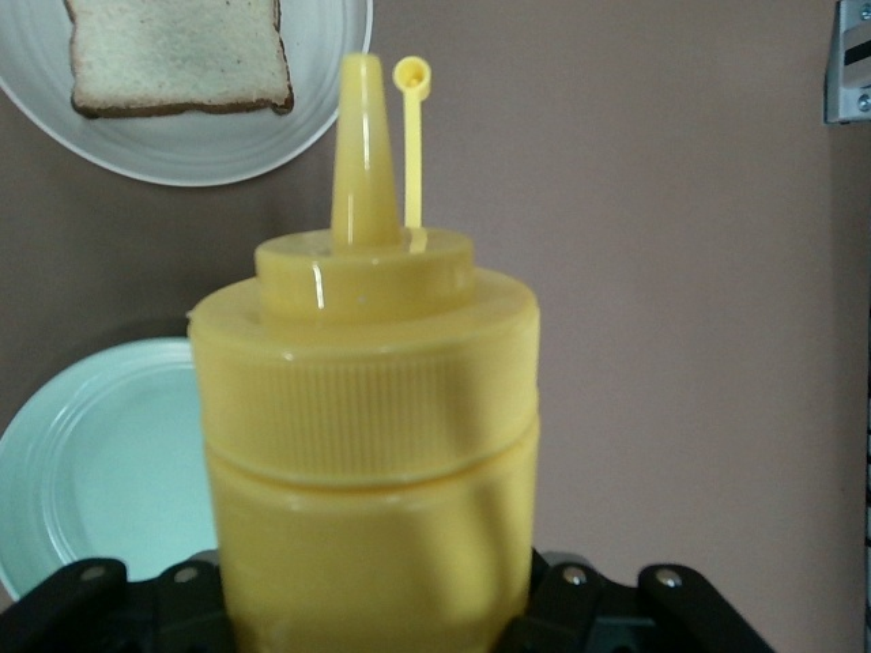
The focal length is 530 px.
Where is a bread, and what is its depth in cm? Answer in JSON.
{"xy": [150, 57], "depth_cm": 27.4}
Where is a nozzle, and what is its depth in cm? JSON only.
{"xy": [364, 193], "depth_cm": 9.1}
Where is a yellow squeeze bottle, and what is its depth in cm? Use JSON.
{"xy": [368, 367], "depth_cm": 7.0}
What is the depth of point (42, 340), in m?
0.298
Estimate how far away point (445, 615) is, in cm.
8.4
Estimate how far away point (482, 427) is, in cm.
10.1
